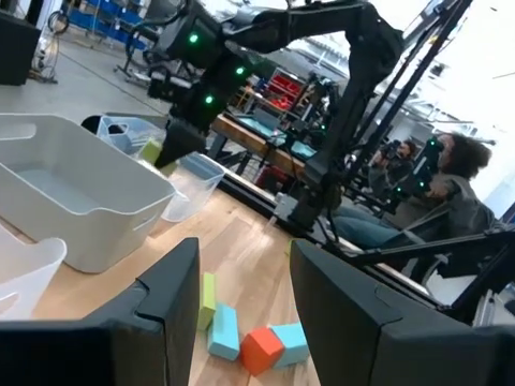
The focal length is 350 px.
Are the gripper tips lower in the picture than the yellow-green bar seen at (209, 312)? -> Nope.
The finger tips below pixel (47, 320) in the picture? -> Nope.
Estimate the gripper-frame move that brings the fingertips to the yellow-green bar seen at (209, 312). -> 2.3 cm to the left, 17.3 cm down and 19.1 cm forward to get there.
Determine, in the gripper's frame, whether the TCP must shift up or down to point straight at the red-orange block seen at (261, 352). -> For pointing at the red-orange block seen at (261, 352), the required vertical shift in the gripper's own frame is down.
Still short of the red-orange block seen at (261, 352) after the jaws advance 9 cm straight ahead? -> Yep.
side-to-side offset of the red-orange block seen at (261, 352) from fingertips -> Estimate: 2.6 cm to the right.
